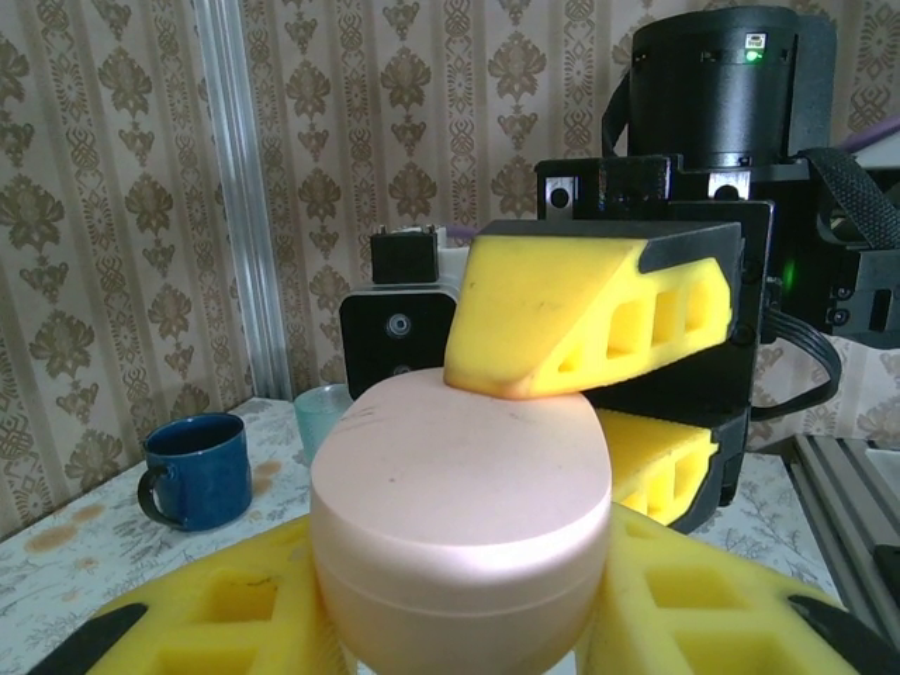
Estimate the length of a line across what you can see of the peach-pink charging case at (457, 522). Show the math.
Physical size ≈ 3.5 cm
Edges: (311, 522), (606, 522)
Size in pixels = 606 − 311 = 295 px
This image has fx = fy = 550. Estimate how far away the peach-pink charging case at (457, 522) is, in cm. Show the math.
Depth = focal length × physical size ÷ size in pixels = 550 × 3.5 ÷ 295 = 6.5 cm
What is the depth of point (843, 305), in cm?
20.4
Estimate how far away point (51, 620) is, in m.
0.413
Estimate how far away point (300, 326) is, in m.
0.838
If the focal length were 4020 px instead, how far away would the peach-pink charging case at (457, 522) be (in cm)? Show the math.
Depth = focal length × physical size ÷ size in pixels = 4020 × 3.5 ÷ 295 = 47.7 cm
